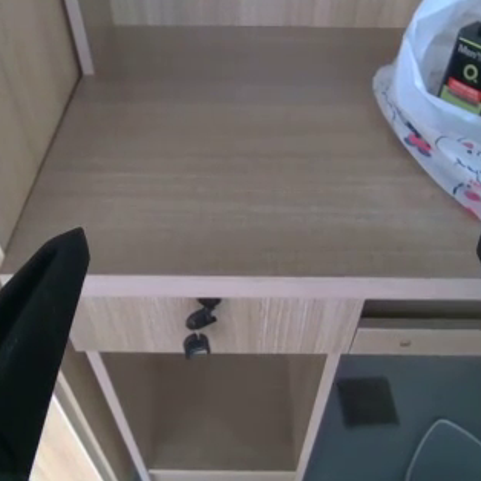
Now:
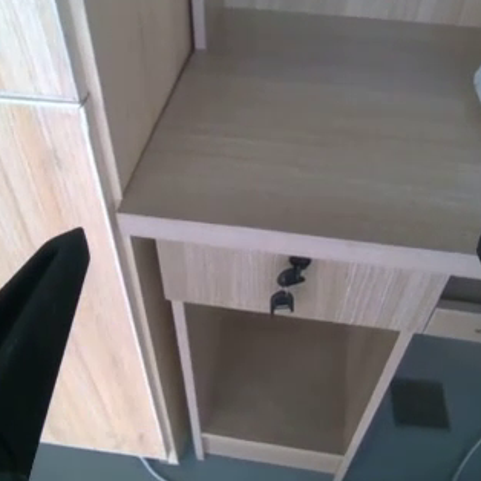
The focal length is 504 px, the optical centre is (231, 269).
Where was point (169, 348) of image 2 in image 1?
[95, 394]
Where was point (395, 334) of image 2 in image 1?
[324, 357]
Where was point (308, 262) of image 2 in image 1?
[218, 302]
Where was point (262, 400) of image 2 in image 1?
[207, 425]
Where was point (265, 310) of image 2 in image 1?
[182, 352]
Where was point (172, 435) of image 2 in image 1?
[116, 478]
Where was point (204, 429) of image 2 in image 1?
[150, 466]
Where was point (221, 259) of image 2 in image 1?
[125, 307]
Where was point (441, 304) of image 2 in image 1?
[363, 324]
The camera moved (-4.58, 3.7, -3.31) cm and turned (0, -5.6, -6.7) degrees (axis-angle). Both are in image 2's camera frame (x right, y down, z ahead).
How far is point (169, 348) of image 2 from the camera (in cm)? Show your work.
In image 1: (95, 394)
Lens distortion: small
With the camera's turn undone = (95, 394) rotated by (0, 5.6, 6.7) degrees = (133, 378)
Disparity in x = 133 − 169 = -36 px
Pixels from centre = 133 − 231 = -98 px
Depth = (focal length × move right − pixels from centre × move ahead) ÷ disparity = (504 × (-4.58) − (-98) × (-3.31)) ÷ (-36) = (-2308.32 − 324.38) ÷ (-36) = -2632.7 ÷ (-36) = 73.1 cm
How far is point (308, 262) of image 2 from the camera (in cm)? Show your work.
In image 1: (218, 302)
Lens distortion: small
With the camera's turn undone = (218, 302) rotated by (0, 5.6, 6.7) degrees = (263, 303)
Disparity in x = 263 − 308 = -45 px
Pixels from centre = 263 − 231 = 32 px
Depth = (focal length × move right − pixels from centre × move ahead) ÷ disparity = (504 × (-4.58) − 32 × (-3.31)) ÷ (-45) = (-2308.32 − (-105.92)) ÷ (-45) = -2202.4 ÷ (-45) = 48.9 cm
